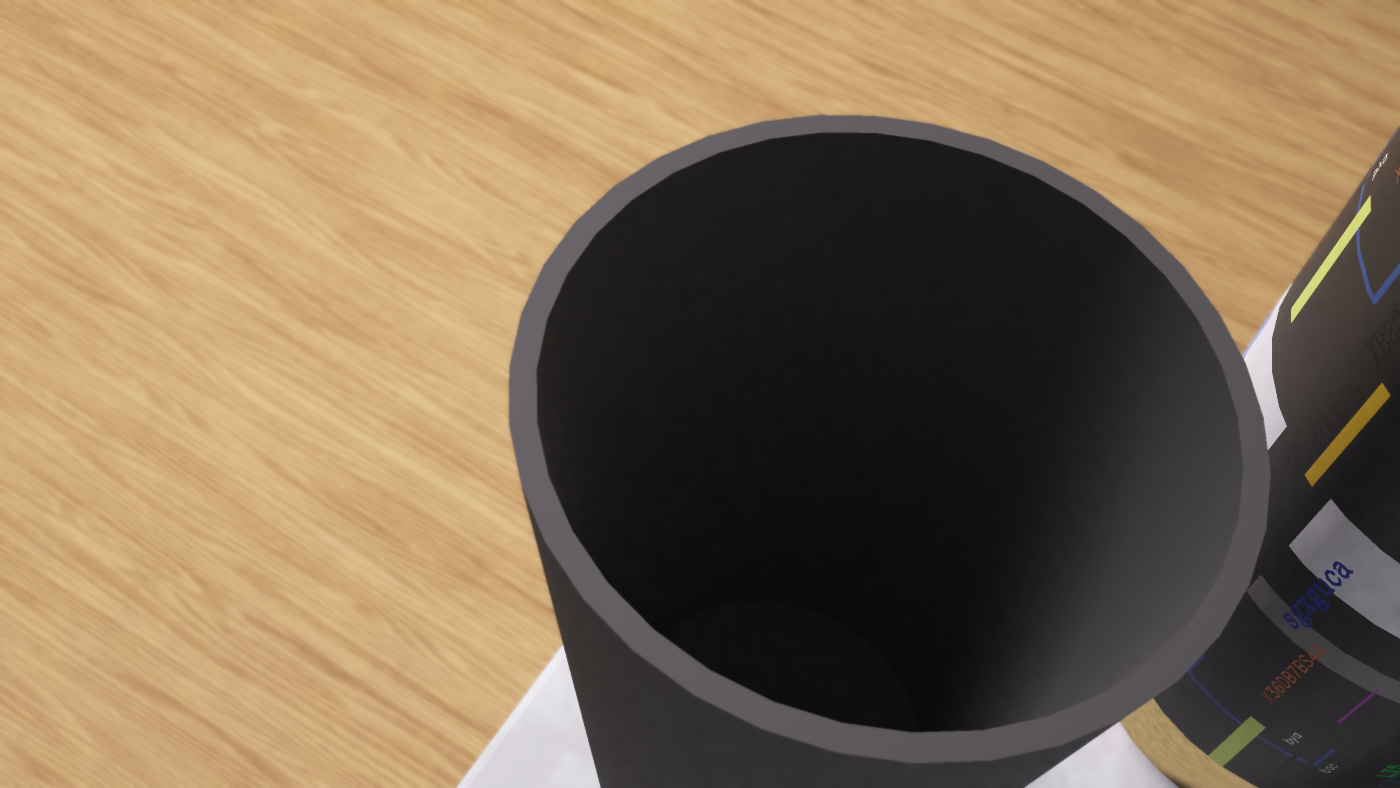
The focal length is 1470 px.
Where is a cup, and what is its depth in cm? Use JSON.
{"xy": [875, 461], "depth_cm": 23.0}
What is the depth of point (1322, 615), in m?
0.204
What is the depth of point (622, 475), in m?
0.211
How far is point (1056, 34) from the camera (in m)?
1.477
